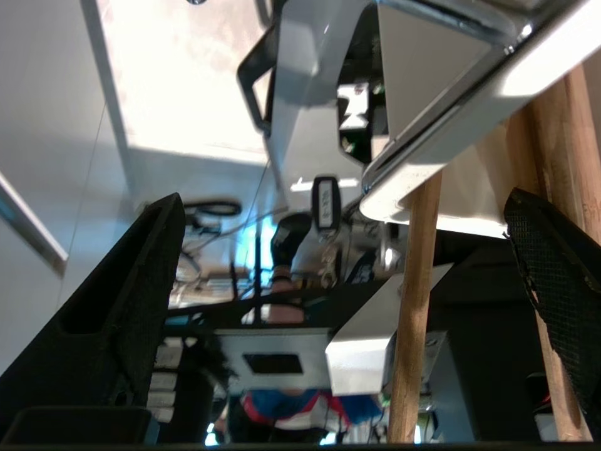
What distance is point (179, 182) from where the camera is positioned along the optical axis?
122.5 cm

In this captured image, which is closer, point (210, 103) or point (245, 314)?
point (245, 314)

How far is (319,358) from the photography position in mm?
360

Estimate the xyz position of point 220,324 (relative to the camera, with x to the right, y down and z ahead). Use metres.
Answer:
(-0.067, 0.083, 0.339)

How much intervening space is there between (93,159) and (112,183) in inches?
6.94

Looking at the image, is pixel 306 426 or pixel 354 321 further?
pixel 306 426

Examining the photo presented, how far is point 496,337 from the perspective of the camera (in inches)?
11.82

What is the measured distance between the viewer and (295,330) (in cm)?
32.9

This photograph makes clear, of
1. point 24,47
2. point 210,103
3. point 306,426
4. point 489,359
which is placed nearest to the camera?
point 489,359

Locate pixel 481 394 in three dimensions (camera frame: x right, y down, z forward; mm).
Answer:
(127, 119, 278)

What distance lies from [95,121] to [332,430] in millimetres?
1259

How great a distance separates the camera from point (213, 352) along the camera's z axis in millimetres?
361

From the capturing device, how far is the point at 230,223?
1.496 meters

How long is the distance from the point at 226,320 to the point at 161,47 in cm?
65.0

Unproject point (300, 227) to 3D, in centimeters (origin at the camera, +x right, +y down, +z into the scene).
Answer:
(-0.1, 0.7, 142.1)

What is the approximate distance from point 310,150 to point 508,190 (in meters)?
0.520

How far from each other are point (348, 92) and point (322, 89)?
70mm

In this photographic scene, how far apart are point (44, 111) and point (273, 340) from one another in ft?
1.442

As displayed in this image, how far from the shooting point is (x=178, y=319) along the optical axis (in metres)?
0.354

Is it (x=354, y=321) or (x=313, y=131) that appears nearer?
(x=354, y=321)

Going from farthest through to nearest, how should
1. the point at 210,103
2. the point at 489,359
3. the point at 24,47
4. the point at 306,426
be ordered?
the point at 306,426 > the point at 210,103 > the point at 24,47 > the point at 489,359

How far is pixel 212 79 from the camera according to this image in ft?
2.851

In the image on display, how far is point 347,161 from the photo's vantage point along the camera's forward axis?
0.677 m
